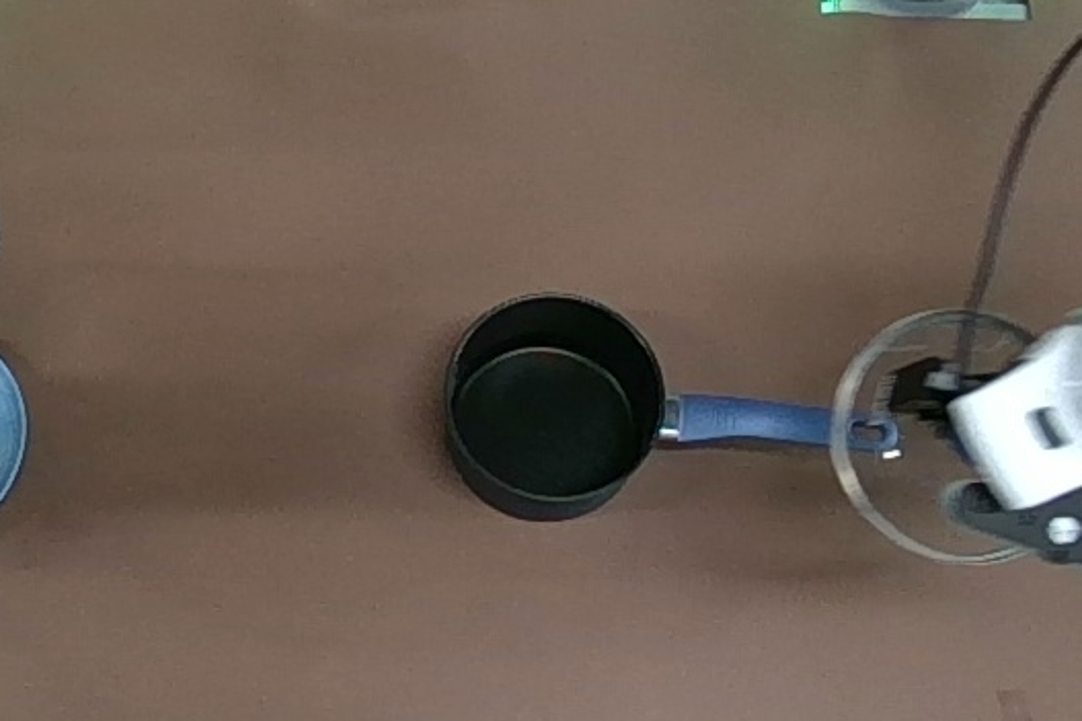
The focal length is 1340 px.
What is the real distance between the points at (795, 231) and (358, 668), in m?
0.543
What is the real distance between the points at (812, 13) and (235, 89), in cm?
53.9
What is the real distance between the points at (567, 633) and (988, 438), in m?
0.451
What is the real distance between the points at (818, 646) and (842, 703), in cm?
4.7
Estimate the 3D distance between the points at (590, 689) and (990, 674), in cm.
31.4
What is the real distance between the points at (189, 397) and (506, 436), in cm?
26.7
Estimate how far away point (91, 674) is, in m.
1.050
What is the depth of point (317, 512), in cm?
109.2
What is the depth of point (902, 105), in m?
1.214
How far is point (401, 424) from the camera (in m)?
1.117
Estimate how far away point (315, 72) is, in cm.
121.4
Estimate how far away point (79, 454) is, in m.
1.108
